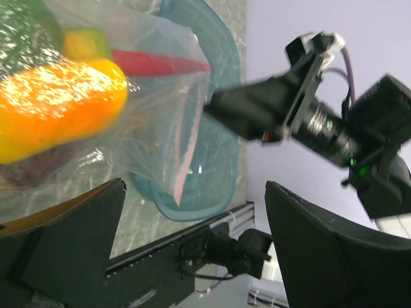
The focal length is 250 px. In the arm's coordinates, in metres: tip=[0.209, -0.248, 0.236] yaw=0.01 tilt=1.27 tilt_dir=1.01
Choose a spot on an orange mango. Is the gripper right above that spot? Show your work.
Orange mango: at (59, 106)
Where the gripper would land: (18, 177)
Offset right in the image ≈ -0.027 m, ignoring height (the point only appears right of the landing spot because of the viewpoint)
Offset up in the image ≈ 0.054 m
Image right, in the arm's axes = (cos(yaw), sin(yaw)) = (cos(0.01), sin(0.01)) = (1.000, 0.010)
Image up, in the arm's axes = (-sin(yaw), cos(yaw)) = (-0.010, 1.000)
Move = offset right · image right + offset up · image up = -0.027 · (1.000, 0.010) + 0.054 · (-0.010, 1.000) = (-0.028, 0.054) m
Target = tip + move = (0.209, -0.248) + (-0.028, 0.054) = (0.181, -0.194) m
Length of the move = √((-0.028)² + 0.054²) = 0.061 m
Lined up (within 0.02 m)? 0.061 ≥ 0.02, so no
